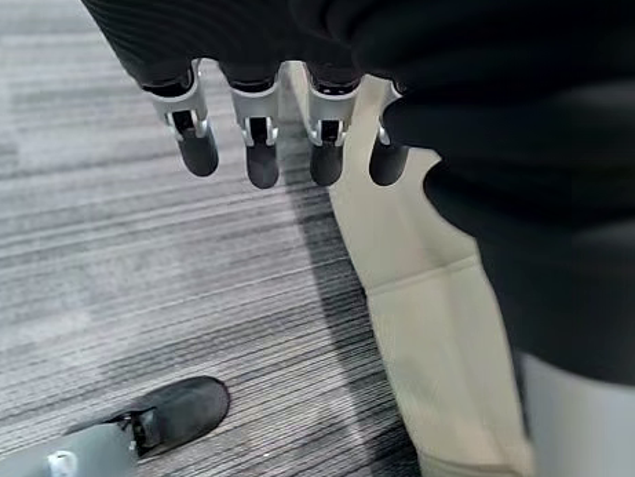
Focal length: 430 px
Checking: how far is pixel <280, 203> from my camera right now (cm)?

62.8 centimetres

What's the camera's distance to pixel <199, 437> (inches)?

20.0 inches

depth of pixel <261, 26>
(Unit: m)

0.092 metres

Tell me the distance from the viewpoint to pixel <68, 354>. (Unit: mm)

503 millimetres

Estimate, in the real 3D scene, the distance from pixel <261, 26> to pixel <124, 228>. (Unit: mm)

527 millimetres

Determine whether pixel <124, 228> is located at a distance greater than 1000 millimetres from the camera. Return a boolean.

false

